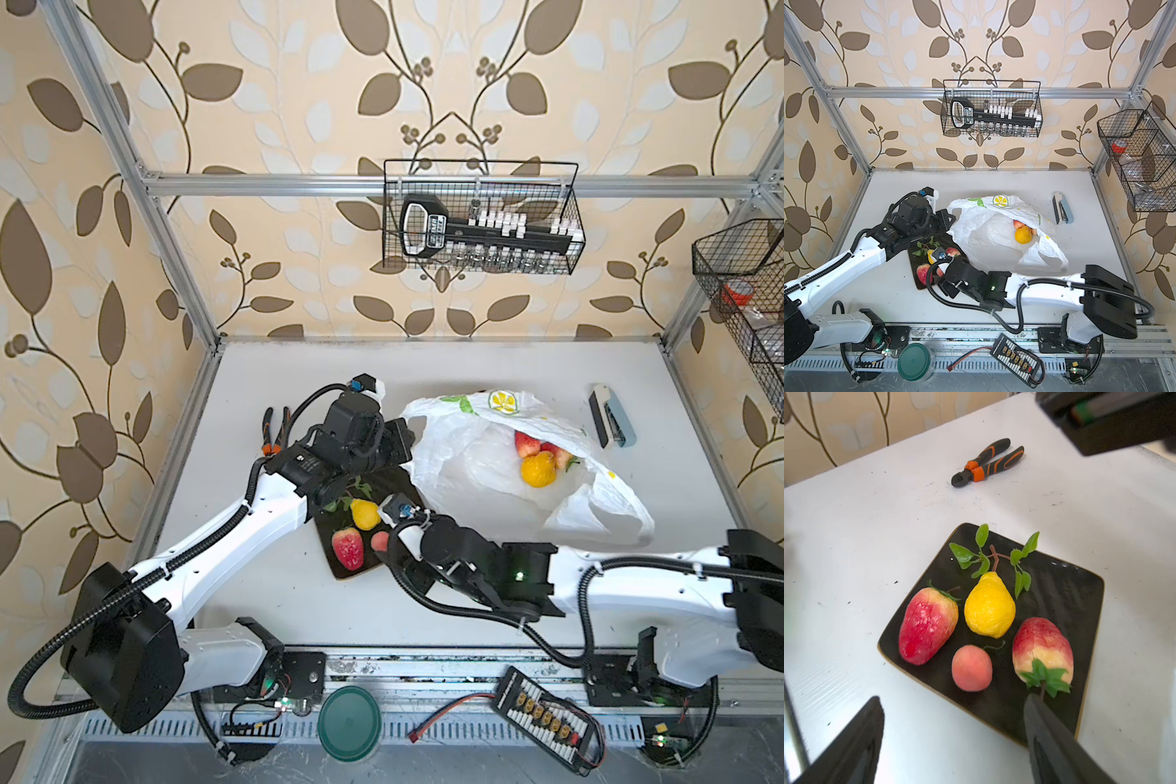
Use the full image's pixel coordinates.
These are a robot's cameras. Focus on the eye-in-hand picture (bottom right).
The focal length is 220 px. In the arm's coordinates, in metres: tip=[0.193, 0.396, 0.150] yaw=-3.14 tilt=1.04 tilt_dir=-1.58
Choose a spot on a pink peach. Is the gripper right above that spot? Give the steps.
Pink peach: pixel (972, 667)
Where the gripper would land: (950, 723)
Gap right in the image ≈ 0.020 m
Gap up in the image ≈ 0.039 m
Image right, in the arm's axes = (cos(yaw), sin(yaw)) = (cos(-3.14), sin(-3.14)) = (-1.000, -0.002)
Image up, in the arm's axes = (-sin(yaw), cos(yaw)) = (0.002, -1.000)
Move = gap right · image right + gap up · image up = 0.020 · (-1.000, -0.002) + 0.039 · (0.002, -1.000) = (-0.020, -0.039) m
New position = tip + move = (0.193, 0.396) + (-0.020, -0.039) = (0.173, 0.357) m
Length of the move = √((-0.020)² + (-0.039)²) = 0.044 m
Lined up (within 0.02 m)? 0.044 ≥ 0.02, so no
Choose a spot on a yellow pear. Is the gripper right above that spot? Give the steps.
Yellow pear: pixel (989, 606)
Where the gripper would land: (950, 723)
Gap right in the image ≈ 0.037 m
Gap up in the image ≈ 0.087 m
Image right, in the arm's axes = (cos(yaw), sin(yaw)) = (cos(-3.14), sin(-3.14)) = (-1.000, -0.002)
Image up, in the arm's axes = (-sin(yaw), cos(yaw)) = (0.002, -1.000)
Move = gap right · image right + gap up · image up = 0.037 · (-1.000, -0.002) + 0.087 · (0.002, -1.000) = (-0.037, -0.087) m
New position = tip + move = (0.193, 0.396) + (-0.037, -0.087) = (0.156, 0.309) m
Length of the move = √((-0.037)² + (-0.087)²) = 0.095 m
Lined up (within 0.02 m)? 0.095 ≥ 0.02, so no
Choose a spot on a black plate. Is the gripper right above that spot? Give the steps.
Black plate: pixel (1065, 595)
Where the gripper would land: (950, 723)
Gap right in the image ≈ 0.137 m
Gap up in the image ≈ 0.121 m
Image right, in the arm's axes = (cos(yaw), sin(yaw)) = (cos(-3.14), sin(-3.14)) = (-1.000, -0.002)
Image up, in the arm's axes = (-sin(yaw), cos(yaw)) = (0.002, -1.000)
Move = gap right · image right + gap up · image up = 0.137 · (-1.000, -0.002) + 0.121 · (0.002, -1.000) = (-0.137, -0.121) m
New position = tip + move = (0.193, 0.396) + (-0.137, -0.121) = (0.056, 0.275) m
Length of the move = √((-0.137)² + (-0.121)²) = 0.183 m
Lined up (within 0.02 m)? 0.183 ≥ 0.02, so no
